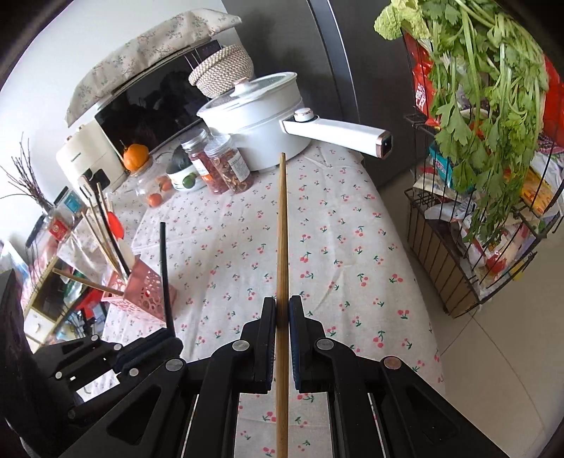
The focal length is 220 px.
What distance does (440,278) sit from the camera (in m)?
0.394

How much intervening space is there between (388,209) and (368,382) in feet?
2.334

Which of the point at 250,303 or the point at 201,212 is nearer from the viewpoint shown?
the point at 250,303

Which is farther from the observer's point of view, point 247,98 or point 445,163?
point 247,98

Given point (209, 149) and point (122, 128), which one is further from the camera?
point (122, 128)

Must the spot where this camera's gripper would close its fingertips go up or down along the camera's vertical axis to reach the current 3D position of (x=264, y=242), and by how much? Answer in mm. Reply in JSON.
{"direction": "up", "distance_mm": 45}

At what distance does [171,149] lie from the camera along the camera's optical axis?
1.904ft

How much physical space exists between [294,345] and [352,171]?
366mm

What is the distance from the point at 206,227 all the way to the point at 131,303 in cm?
21.4

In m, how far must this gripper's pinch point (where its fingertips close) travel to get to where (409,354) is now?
0.153

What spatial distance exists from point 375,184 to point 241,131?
0.526 metres

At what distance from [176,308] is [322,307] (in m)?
0.233

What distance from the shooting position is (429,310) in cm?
45.0

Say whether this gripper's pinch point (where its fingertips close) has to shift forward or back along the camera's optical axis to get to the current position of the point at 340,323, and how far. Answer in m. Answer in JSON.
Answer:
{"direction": "forward", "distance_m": 0.098}

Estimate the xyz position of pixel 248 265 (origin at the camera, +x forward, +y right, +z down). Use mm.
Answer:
(322, -53, 26)

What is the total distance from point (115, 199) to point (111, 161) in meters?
0.143

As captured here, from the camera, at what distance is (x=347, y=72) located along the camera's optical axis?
1.255ft

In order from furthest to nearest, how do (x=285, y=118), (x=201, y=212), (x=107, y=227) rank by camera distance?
(x=201, y=212) > (x=285, y=118) > (x=107, y=227)

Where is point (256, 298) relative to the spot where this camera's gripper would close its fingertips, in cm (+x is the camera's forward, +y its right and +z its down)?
(15.4, -3.8, 3.1)

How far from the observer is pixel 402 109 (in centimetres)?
51.4

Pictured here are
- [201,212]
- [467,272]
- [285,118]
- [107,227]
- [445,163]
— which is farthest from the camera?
[201,212]

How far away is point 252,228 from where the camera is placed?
367mm

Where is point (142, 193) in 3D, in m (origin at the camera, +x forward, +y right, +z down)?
(0.510, -0.401, -0.156)

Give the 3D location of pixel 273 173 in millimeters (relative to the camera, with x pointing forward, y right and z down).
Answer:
(448, -24, -162)

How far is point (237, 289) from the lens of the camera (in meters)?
0.302

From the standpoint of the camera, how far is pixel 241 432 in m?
0.174

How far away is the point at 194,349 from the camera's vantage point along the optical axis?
0.261 meters
